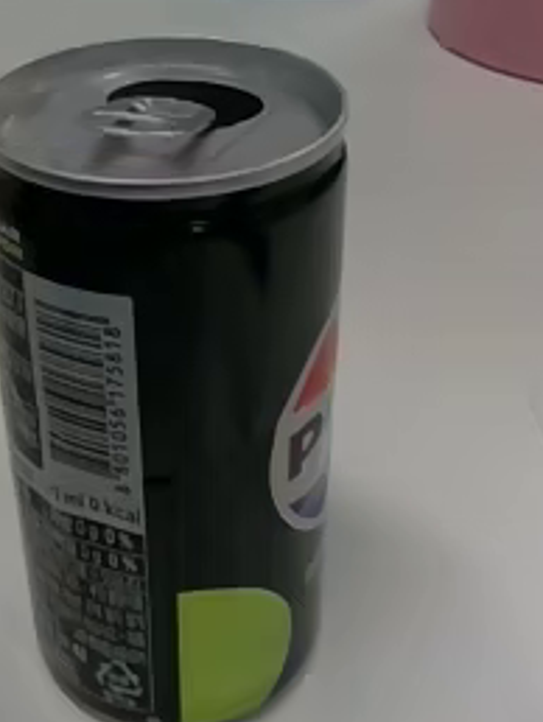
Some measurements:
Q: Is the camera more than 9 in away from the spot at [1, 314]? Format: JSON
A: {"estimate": false}
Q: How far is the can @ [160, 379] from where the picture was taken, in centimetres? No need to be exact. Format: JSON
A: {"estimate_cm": 15}
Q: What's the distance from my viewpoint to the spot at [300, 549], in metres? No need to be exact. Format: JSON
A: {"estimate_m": 0.18}
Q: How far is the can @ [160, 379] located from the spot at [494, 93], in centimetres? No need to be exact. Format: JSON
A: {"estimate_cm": 31}
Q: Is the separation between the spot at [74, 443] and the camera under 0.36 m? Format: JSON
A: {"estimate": true}
